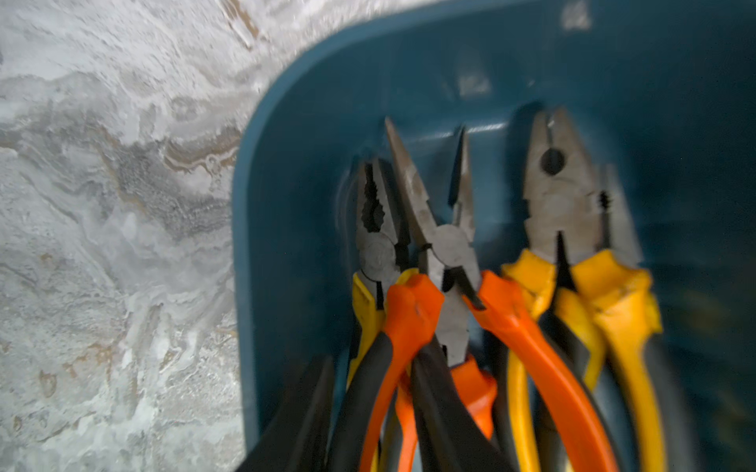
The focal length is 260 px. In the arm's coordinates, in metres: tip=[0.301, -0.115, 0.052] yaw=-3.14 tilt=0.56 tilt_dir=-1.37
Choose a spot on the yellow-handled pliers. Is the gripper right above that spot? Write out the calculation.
Yellow-handled pliers: at (610, 315)
Going straight down, the gripper lands at: (382, 333)
Gap right in the picture ≈ 0.087 m
Gap up in the picture ≈ 0.018 m
Picture right, in the arm's axes = (cos(yaw), sin(yaw)) = (cos(-3.14), sin(-3.14)) = (-1.000, -0.002)
Picture up, in the arm's axes = (-sin(yaw), cos(yaw)) = (0.002, -1.000)
Move = gap right * picture right + gap up * picture up = 0.087 * (-1.000, -0.002) + 0.018 * (0.002, -1.000) = (-0.087, -0.018) m
Target = tip + move = (0.301, -0.115) + (-0.087, -0.018) = (0.214, -0.133) m
Length of the move = sqrt((-0.087)^2 + (-0.018)^2) = 0.089 m
Lined up (within 0.02 m)? 0.089 >= 0.02, so no
